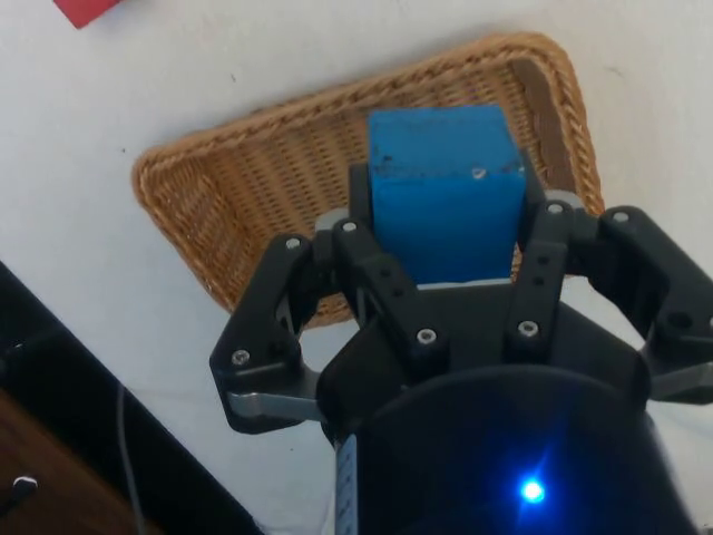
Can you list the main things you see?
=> Blue cube, wicker basket, part of a red object, black gripper, white surface
Is the point at (x=28, y=457) more remote from the camera than the point at (x=57, y=67)? Reply YES or NO.
=> YES
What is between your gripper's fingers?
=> A blue cube is between my gripper's fingers.
From the point at (x=301, y=200), how far is the point at (x=374, y=22), in millimeters? Roughly is fine.
=> About 143 mm apart.
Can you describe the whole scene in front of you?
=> My black gripper is holding a blue cube above a tan wicker basket on a white surface. Part of a red object shows at the top left, and there is a dark area with some brown at the bottom left. A blue light is glowing on the gripper.
